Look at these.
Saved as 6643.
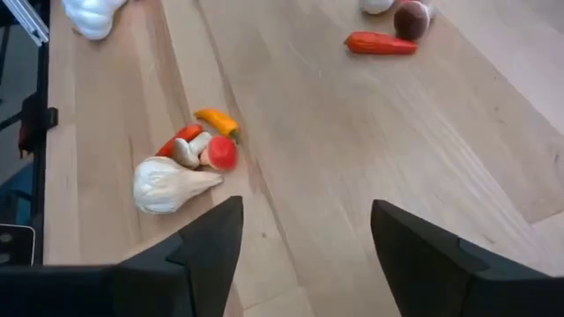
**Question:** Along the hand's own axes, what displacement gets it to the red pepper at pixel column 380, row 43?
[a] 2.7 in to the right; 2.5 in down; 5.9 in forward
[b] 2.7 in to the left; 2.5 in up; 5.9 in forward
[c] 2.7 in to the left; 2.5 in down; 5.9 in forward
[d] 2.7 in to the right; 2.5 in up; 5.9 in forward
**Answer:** [d] 2.7 in to the right; 2.5 in up; 5.9 in forward

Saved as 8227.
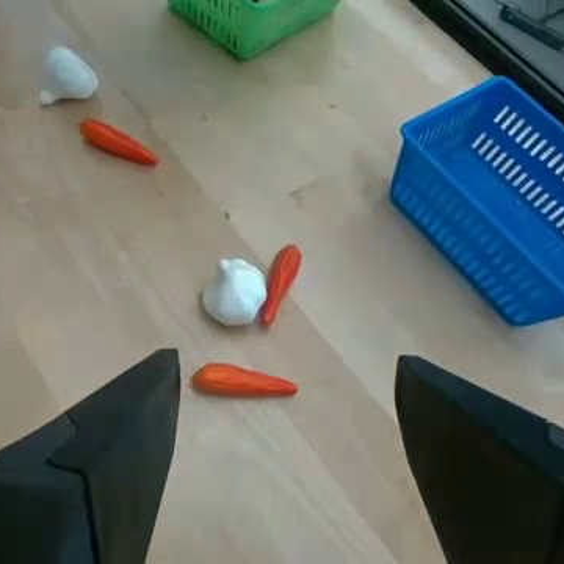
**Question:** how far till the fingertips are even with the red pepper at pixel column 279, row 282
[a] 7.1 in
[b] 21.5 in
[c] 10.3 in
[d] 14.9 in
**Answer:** [a] 7.1 in

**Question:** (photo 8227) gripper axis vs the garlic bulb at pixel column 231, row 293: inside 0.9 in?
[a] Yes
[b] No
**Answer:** [b] No

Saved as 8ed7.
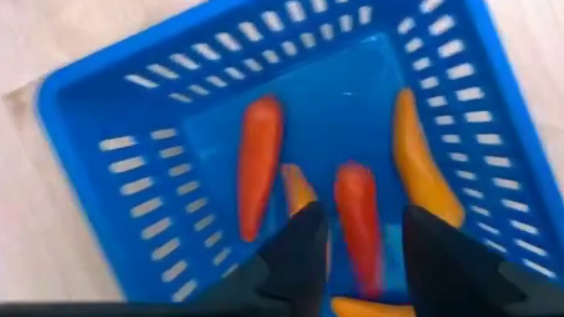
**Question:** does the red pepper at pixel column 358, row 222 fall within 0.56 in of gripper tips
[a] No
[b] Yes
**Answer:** [a] No

